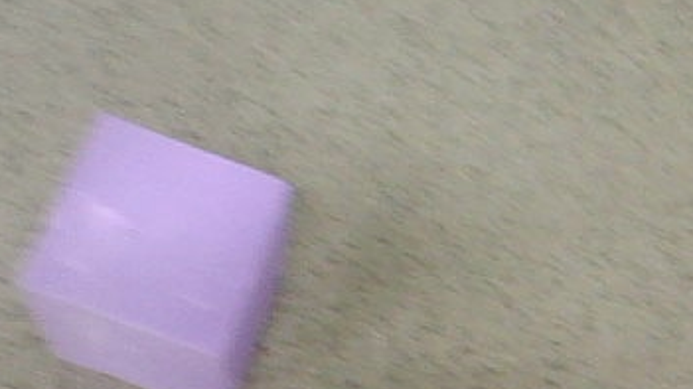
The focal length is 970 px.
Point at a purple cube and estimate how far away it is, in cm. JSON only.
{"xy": [149, 277], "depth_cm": 27.1}
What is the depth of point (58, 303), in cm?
26.8
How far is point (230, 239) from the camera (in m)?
0.28
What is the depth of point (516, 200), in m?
0.37
